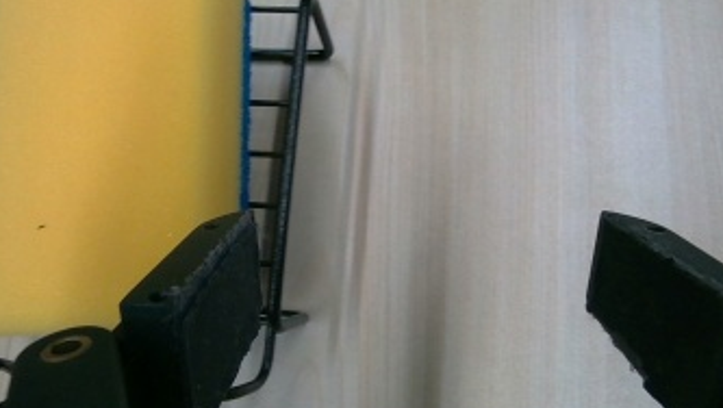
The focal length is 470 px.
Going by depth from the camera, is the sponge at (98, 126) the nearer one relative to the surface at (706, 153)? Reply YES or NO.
YES.
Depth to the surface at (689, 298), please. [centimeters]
About 6.9 cm from the camera.
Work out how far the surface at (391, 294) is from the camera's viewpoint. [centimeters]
The surface at (391, 294) sits about 17.3 cm away.
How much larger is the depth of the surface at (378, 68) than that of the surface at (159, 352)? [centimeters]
I'd say 12.6 cm.
